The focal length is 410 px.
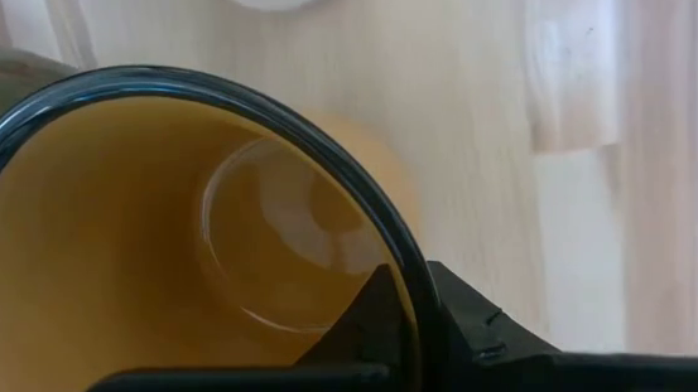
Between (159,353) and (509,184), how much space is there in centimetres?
18.2

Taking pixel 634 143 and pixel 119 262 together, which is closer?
pixel 119 262

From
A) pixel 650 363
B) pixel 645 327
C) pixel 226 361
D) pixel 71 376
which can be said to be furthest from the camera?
pixel 645 327

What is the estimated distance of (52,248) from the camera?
122 mm

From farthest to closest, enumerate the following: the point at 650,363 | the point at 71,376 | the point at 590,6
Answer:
the point at 590,6, the point at 71,376, the point at 650,363

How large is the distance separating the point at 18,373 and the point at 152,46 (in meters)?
0.20

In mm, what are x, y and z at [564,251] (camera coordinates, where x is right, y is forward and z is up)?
(119, 221, -31)

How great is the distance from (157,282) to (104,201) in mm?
35

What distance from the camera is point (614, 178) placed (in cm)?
20.9

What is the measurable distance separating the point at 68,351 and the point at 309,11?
0.19m

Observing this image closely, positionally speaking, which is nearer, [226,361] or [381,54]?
[226,361]

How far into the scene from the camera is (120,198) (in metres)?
0.13

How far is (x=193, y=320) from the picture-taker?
0.15 metres

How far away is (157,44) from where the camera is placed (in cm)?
24.9

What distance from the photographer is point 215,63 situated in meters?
0.24

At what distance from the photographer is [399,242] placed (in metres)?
0.08

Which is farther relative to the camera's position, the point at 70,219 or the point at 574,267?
the point at 574,267

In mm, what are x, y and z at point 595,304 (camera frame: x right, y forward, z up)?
(138, 222, -61)

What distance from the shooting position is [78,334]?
0.13 metres

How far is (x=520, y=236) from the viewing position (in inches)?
8.83

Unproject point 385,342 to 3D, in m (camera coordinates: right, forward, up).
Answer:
(0.006, 0.064, -0.023)

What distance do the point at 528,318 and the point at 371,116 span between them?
0.15 meters

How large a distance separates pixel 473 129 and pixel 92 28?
0.24 metres
